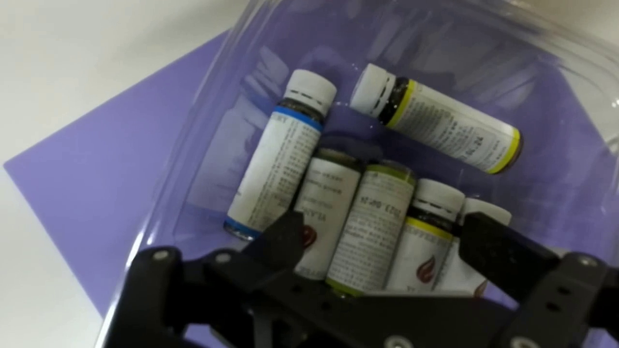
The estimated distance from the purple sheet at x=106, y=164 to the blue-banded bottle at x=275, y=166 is 8.5 cm.
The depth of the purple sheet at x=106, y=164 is 17.0 cm.
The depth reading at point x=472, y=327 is 8.0 cm.
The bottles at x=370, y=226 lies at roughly 15.0 cm from the camera.
